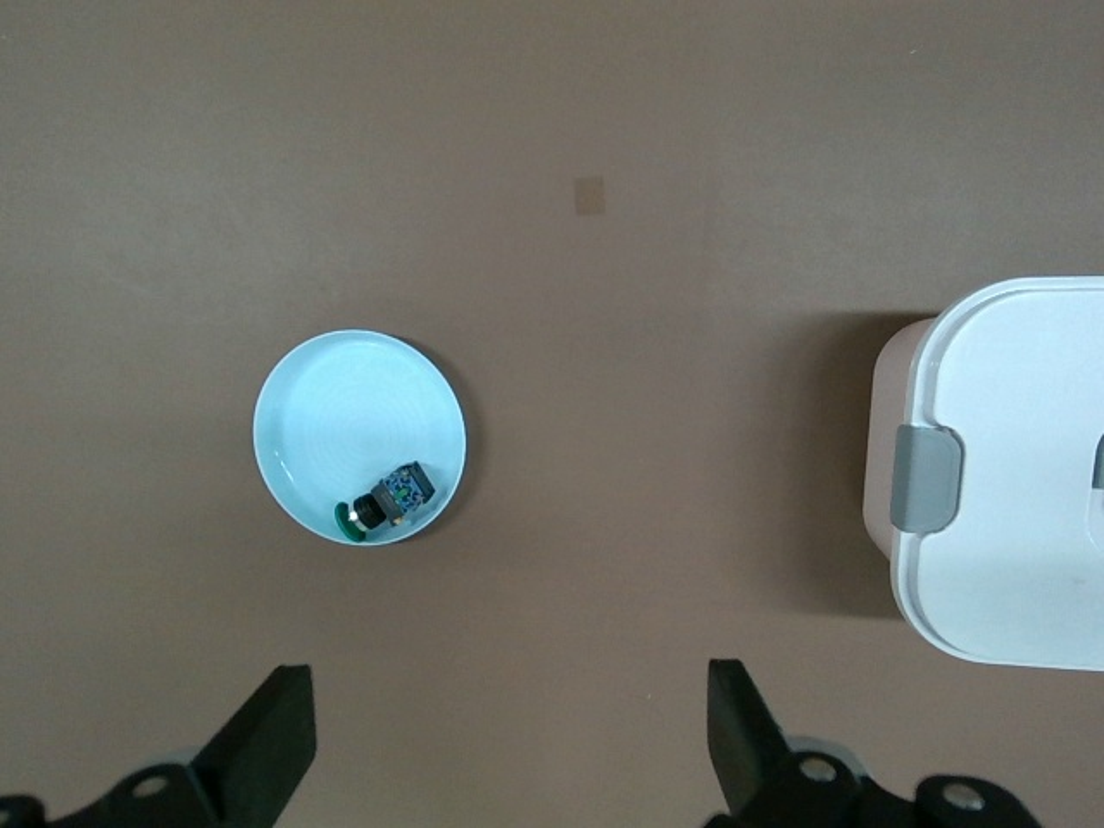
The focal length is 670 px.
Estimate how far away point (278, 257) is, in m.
0.562
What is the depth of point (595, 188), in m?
0.533
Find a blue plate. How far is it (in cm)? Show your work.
Location: (328, 430)
Endpoints: (359, 330), (359, 544)
Size in pixels = 544 - 330 = 214 px
Physical size ~ 17.9 cm
Depth = focal length * physical size / size in pixels = 670 * 17.9 / 214 = 56.0 cm
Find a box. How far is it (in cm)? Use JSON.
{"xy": [1018, 499], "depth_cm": 39.0}
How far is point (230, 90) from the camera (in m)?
0.546
